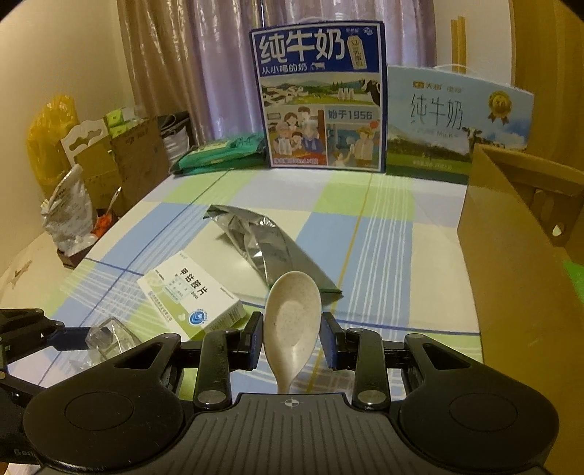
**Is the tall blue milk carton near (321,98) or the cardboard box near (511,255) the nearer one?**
cardboard box

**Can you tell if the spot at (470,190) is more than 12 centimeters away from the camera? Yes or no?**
yes

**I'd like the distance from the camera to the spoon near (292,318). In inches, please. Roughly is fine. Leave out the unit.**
6

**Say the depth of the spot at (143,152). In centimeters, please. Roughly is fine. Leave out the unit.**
107

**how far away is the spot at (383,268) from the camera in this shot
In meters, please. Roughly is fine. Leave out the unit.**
0.29

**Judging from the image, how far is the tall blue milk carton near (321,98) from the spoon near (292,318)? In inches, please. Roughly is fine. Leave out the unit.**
16

